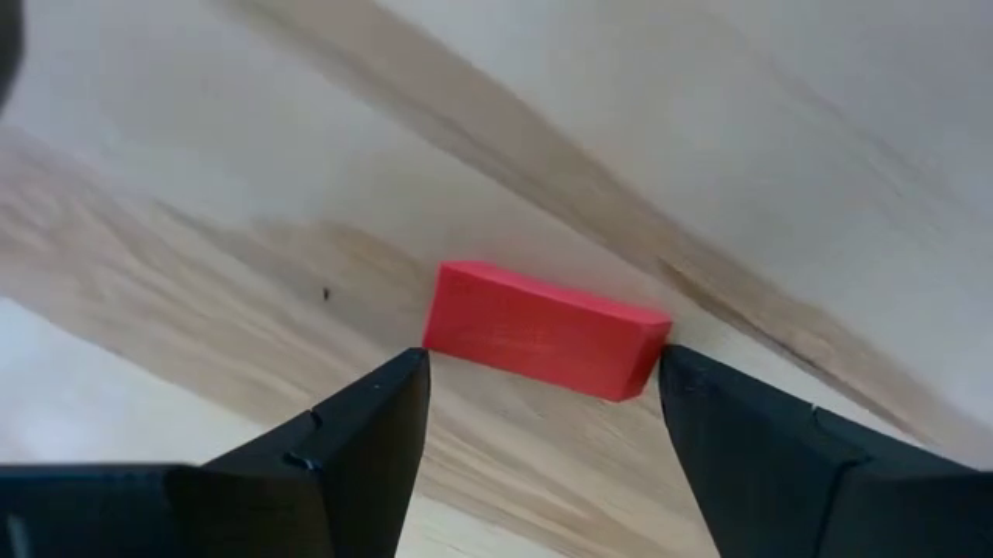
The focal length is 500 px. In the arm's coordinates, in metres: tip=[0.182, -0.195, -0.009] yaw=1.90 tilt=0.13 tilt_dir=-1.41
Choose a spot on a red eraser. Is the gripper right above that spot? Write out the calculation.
Red eraser: pixel (543, 334)
Where the gripper would land: (546, 370)
Offset right in the image ≈ 0.000 m
Offset up in the image ≈ 0.012 m
Image right, in the arm's axes = (cos(yaw), sin(yaw)) = (cos(1.90), sin(1.90)) = (-0.323, 0.946)
Image up, in the arm's axes = (-sin(yaw), cos(yaw)) = (-0.946, -0.323)
Move = offset right × image right + offset up × image up = 0.000 × (-0.323, 0.946) + 0.012 × (-0.946, -0.323) = (-0.011, -0.004) m
Target = tip + move = (0.182, -0.195) + (-0.011, -0.004) = (0.171, -0.199) m
Length of the move = √((-0.011)² + (-0.004)²) = 0.012 m
Lined up (within 0.02 m)? 0.012 < 0.02, so yes
